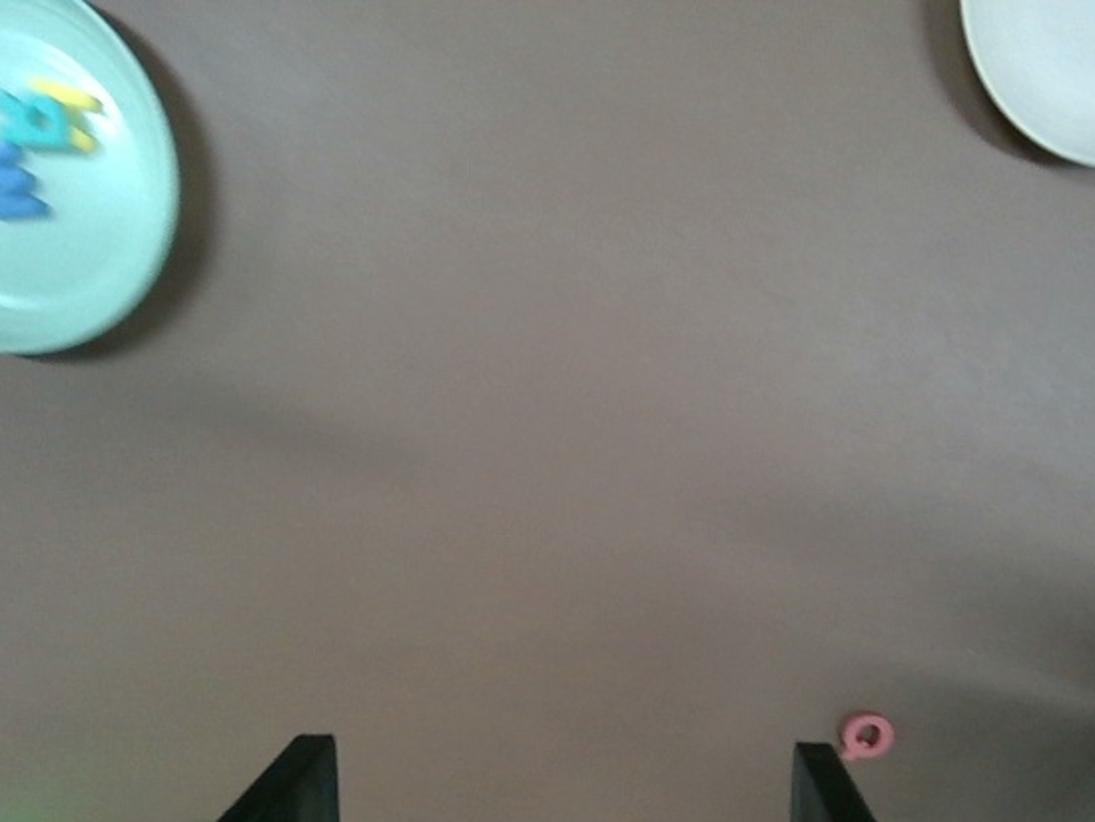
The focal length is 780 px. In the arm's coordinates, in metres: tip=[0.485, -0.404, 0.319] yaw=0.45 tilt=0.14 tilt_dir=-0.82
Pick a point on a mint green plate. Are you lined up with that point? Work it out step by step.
Mint green plate: at (60, 278)
Where the gripper would land: (576, 474)
Gap right in the picture: about -0.287 m
Gap up in the picture: about 0.122 m
Picture right, in the arm's axes = (cos(yaw), sin(yaw)) = (cos(0.45), sin(0.45)) = (0.900, 0.435)
Picture up, in the arm's axes = (-sin(yaw), cos(yaw)) = (-0.435, 0.900)
Move = gap right * picture right + gap up * picture up = -0.287 * (0.900, 0.435) + 0.122 * (-0.435, 0.900) = (-0.311, -0.015) m
Target = tip + move = (0.485, -0.404) + (-0.311, -0.015) = (0.174, -0.419) m
Distance to move = sqrt((-0.311)^2 + (-0.015)^2) = 0.311 m
Lined up (within 0.02 m)? 0.311 >= 0.02, so no
